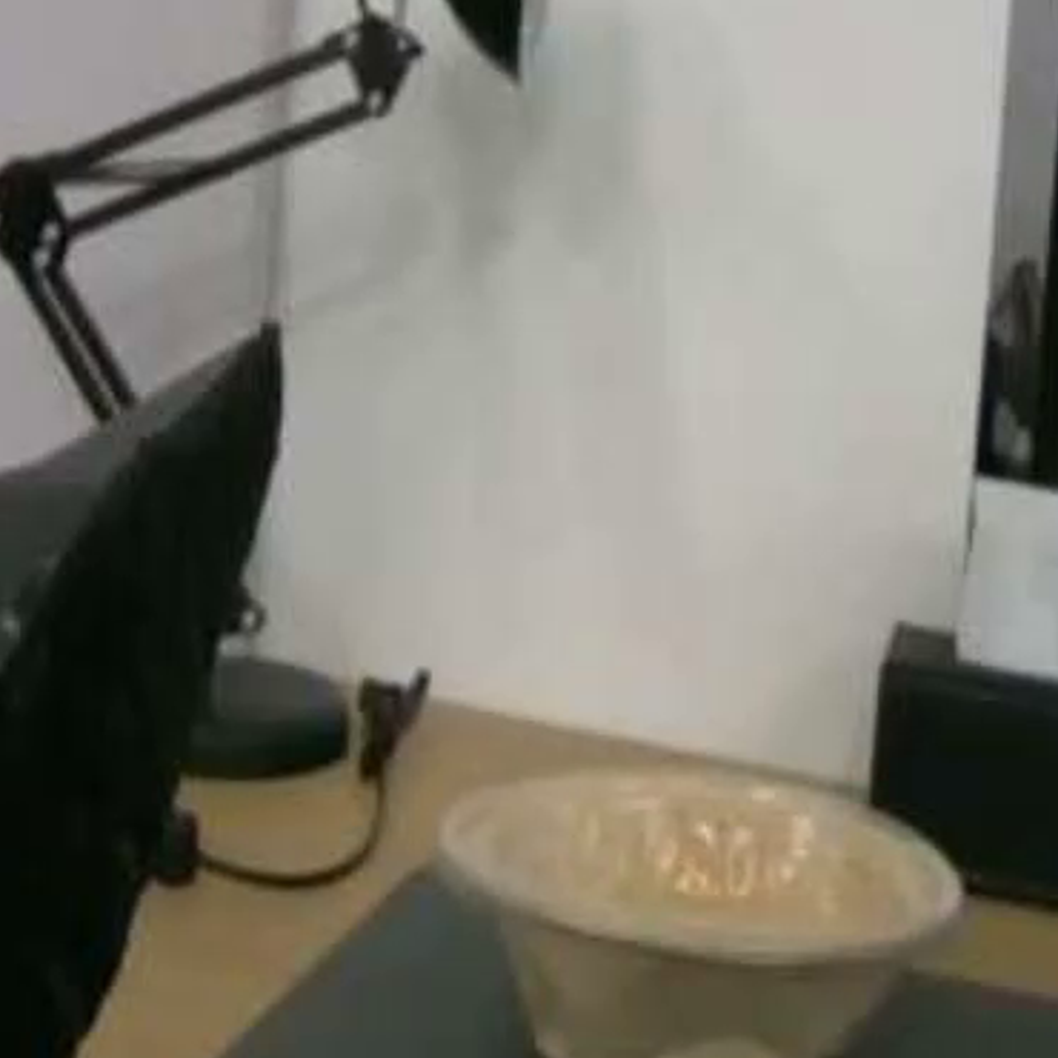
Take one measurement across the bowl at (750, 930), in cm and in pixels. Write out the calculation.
Actual size ≈ 16.9 cm
Edges: (501, 930), (945, 930)
Apparent size = 945 − 501 = 444 px
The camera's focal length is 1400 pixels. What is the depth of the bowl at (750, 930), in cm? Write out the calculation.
Distance = focal length × actual size / apparent size = 1400 × 16.9 / 444 = 53.3 cm
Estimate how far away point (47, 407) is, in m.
1.05
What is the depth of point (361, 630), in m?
1.03
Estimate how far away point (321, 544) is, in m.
1.04
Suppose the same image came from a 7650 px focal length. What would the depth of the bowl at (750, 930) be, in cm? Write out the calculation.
Distance = focal length × actual size / apparent size = 7650 × 16.9 / 444 = 291.2 cm
